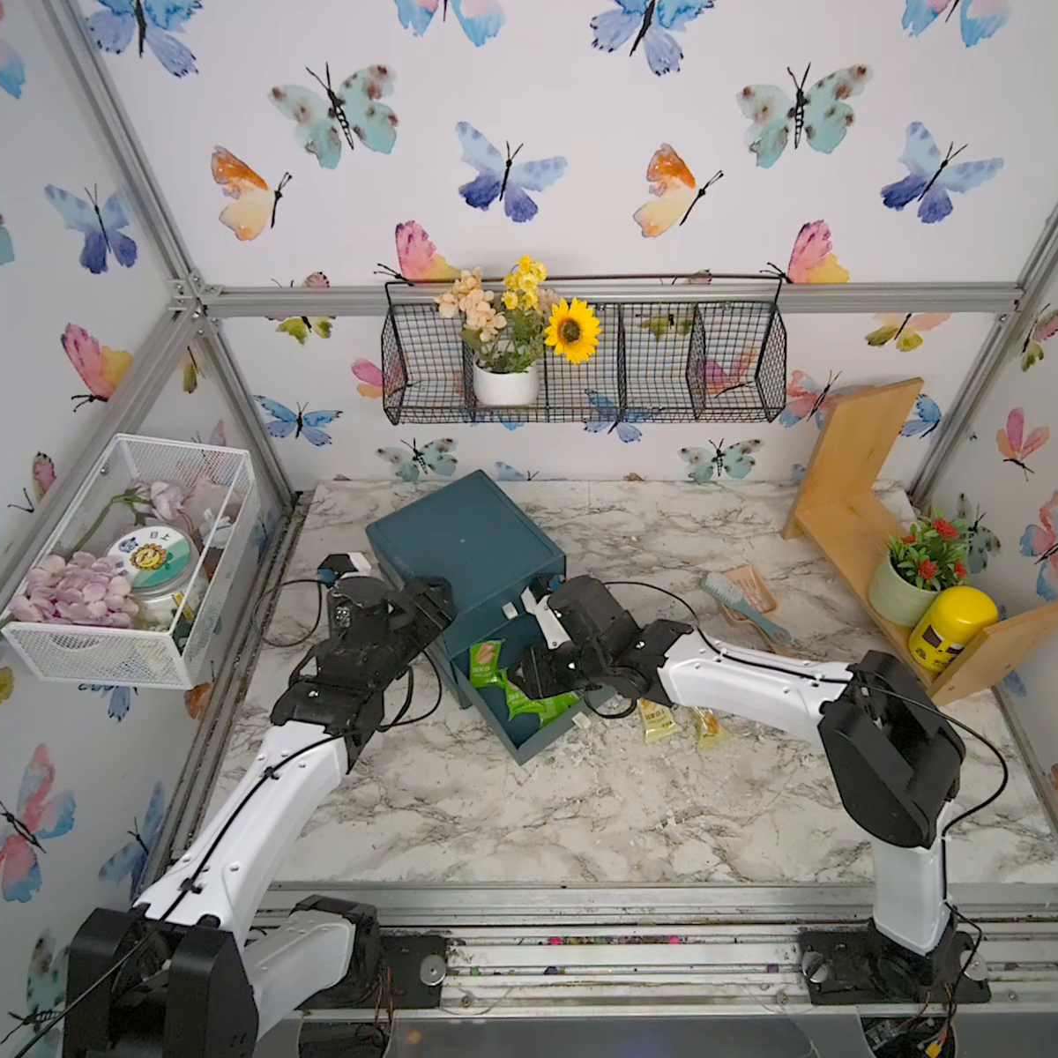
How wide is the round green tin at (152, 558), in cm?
8.5
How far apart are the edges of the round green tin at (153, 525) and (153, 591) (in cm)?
7.5
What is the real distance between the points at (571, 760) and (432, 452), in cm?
61.3
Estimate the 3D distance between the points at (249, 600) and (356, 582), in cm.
60.6
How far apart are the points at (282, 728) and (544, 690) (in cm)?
31.1
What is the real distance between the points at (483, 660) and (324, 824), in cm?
29.1
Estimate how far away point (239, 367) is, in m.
1.053
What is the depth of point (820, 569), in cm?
111.8
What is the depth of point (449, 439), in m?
1.195
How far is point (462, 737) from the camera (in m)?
0.935
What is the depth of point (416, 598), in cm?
73.2
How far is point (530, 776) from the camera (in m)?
0.902
